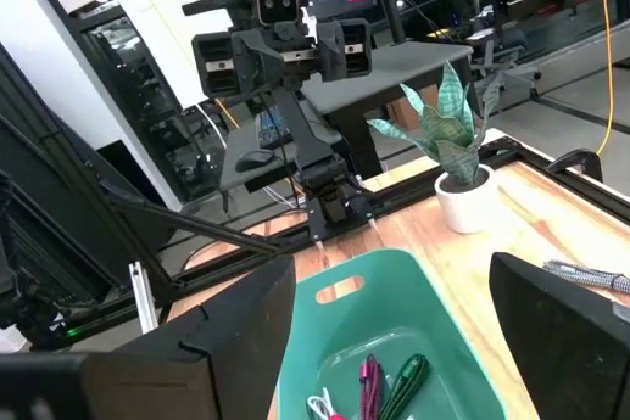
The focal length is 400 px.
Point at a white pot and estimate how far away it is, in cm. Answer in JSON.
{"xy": [469, 207], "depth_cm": 60.3}
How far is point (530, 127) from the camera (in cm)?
279.4
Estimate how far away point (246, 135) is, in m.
1.38
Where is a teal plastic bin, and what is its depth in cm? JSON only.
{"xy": [389, 322], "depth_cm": 49.4}
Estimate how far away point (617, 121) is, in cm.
243.5
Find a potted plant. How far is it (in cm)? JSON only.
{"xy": [451, 140], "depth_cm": 55.0}
